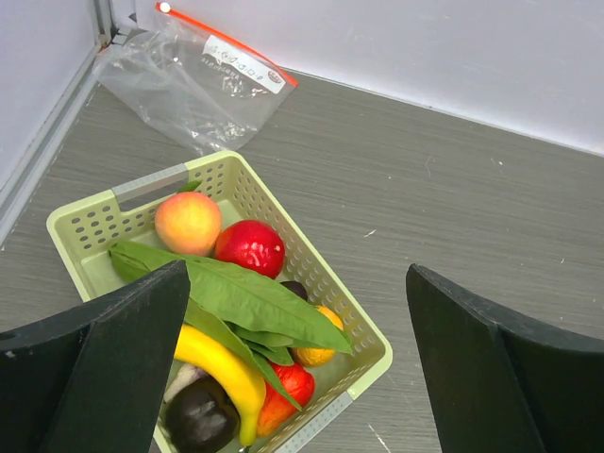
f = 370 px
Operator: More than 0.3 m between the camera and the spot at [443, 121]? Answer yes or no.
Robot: yes
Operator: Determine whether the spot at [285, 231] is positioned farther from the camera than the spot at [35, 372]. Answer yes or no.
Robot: yes
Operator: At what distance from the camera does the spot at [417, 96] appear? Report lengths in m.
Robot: about 0.749 m
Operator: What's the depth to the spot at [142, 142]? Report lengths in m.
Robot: about 0.513 m
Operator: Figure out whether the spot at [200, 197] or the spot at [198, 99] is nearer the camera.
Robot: the spot at [200, 197]
